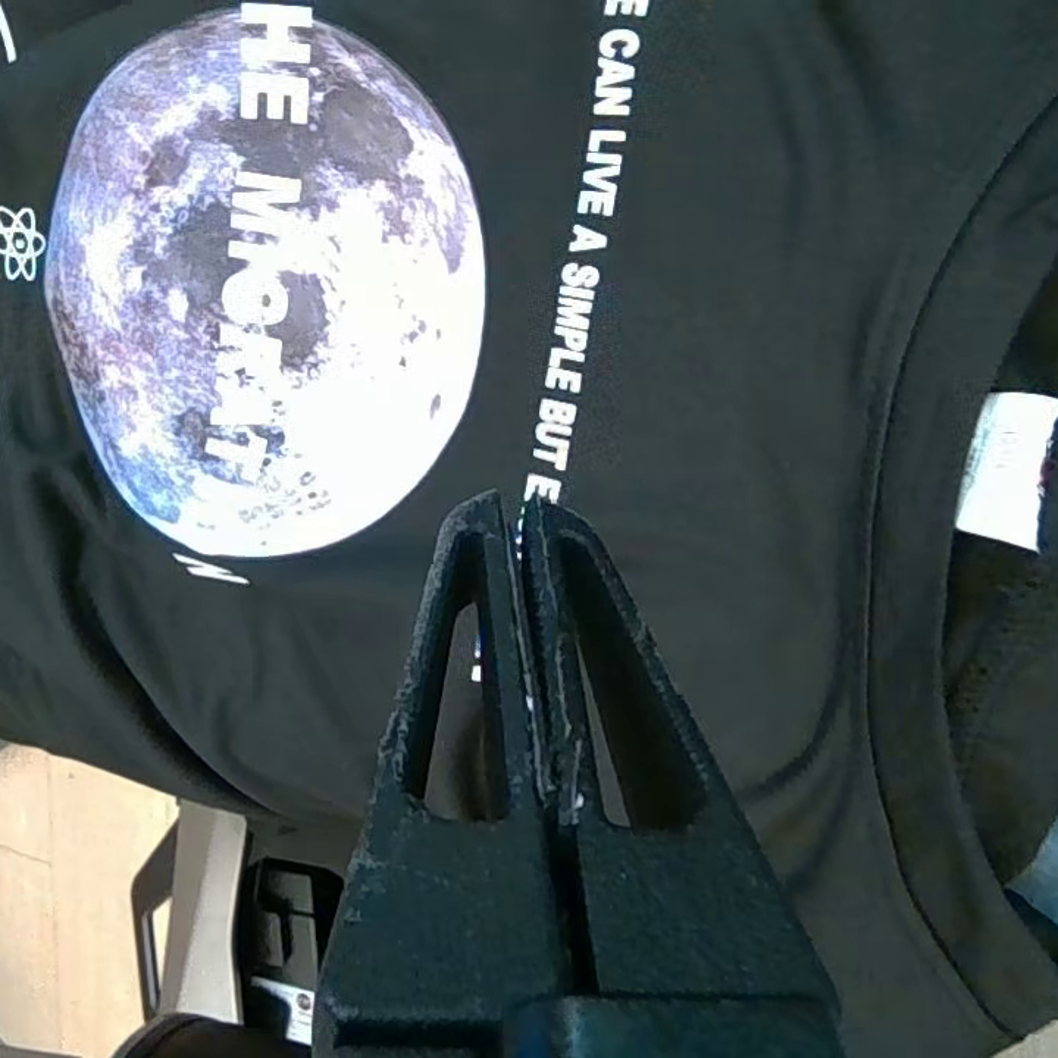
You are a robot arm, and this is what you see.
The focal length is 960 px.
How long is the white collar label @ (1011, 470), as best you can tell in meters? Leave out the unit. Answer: 0.027
